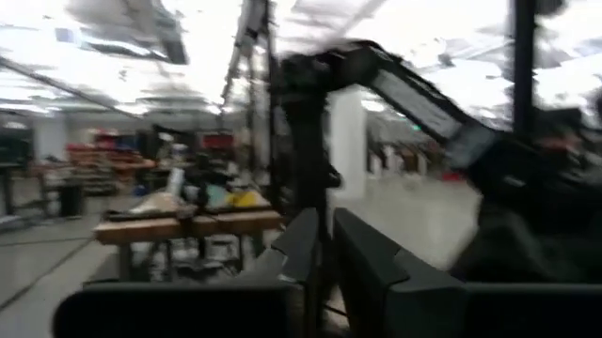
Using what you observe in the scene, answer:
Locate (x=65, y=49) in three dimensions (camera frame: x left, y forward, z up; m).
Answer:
(3.467, 4.393, 1.789)

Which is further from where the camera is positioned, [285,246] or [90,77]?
[90,77]

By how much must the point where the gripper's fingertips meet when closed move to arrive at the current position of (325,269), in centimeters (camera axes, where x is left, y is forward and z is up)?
(-1.9, 27.7, -10.6)

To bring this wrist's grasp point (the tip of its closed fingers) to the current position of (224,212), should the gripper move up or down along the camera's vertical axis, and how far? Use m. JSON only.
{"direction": "down", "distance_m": 0.178}

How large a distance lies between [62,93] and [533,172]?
5885 mm

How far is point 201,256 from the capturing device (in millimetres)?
2487

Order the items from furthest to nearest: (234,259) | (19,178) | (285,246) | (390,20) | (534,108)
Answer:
(19,178) > (390,20) > (234,259) > (534,108) > (285,246)

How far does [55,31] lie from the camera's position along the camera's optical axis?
4.192 metres

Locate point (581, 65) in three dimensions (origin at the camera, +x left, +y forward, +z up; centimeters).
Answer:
(-293.2, 317.8, 112.4)

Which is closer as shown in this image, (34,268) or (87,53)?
(34,268)

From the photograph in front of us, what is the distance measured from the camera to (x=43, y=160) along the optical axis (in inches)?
178.60

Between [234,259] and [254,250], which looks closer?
[254,250]

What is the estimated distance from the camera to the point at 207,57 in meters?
4.662

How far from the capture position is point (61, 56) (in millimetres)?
4400

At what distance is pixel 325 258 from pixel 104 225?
1.231 meters

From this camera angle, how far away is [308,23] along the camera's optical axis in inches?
167.50

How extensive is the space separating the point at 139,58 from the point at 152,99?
0.654 m

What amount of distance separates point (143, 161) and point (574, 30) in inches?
230.09

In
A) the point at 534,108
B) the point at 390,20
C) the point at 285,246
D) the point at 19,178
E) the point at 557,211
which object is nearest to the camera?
the point at 285,246

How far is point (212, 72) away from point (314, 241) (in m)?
5.460

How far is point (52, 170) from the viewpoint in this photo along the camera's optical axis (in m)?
4.565

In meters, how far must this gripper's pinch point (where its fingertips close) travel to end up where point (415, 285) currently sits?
0.055

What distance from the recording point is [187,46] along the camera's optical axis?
4415 mm

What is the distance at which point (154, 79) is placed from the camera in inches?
191.53

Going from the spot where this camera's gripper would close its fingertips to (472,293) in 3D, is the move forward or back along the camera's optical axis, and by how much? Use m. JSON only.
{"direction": "back", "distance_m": 0.074}

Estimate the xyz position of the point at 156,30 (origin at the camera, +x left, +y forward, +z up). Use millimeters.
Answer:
(1997, 4116, 1929)
